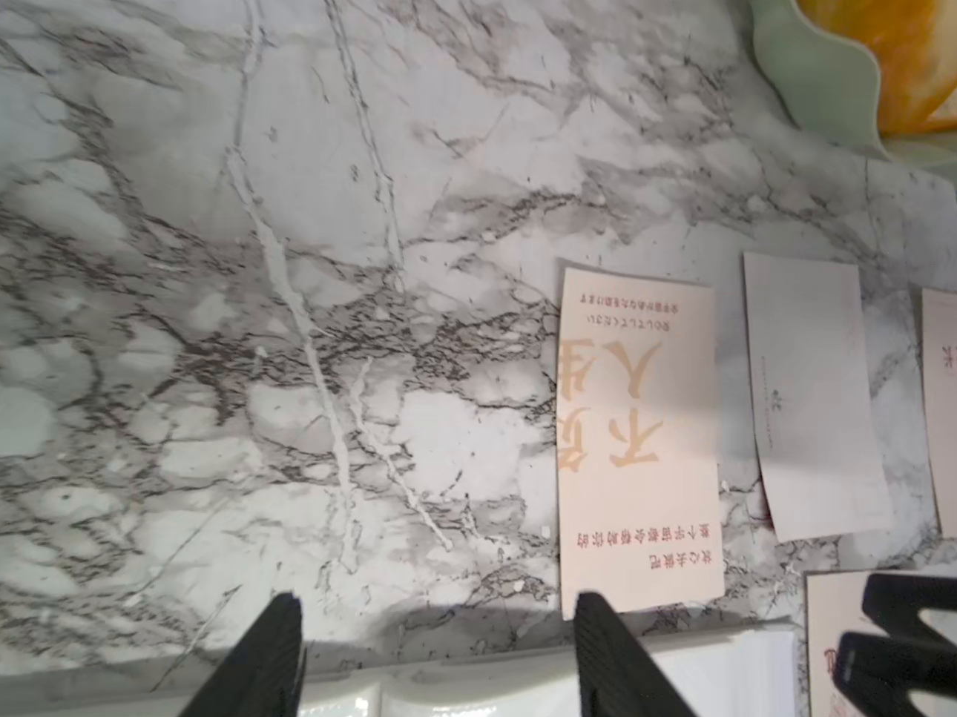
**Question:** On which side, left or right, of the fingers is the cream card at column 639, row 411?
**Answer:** My answer: right.

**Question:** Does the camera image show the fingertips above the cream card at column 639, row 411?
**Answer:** No.

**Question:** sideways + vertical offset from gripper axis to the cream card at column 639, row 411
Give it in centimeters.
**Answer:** Move 9.9 cm to the right and 4.9 cm down.

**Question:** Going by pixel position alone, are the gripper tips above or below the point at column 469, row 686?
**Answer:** In the photo, the gripper tips are above the point at column 469, row 686.

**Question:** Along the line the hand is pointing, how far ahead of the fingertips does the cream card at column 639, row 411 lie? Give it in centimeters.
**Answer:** Still 13.2 cm.

